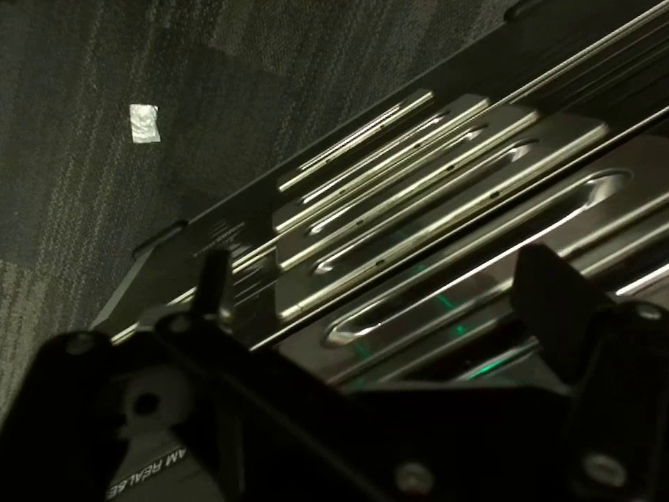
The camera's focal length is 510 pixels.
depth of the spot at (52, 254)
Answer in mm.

973 mm

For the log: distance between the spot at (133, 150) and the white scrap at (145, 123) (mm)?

56 mm

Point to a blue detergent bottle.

not in frame

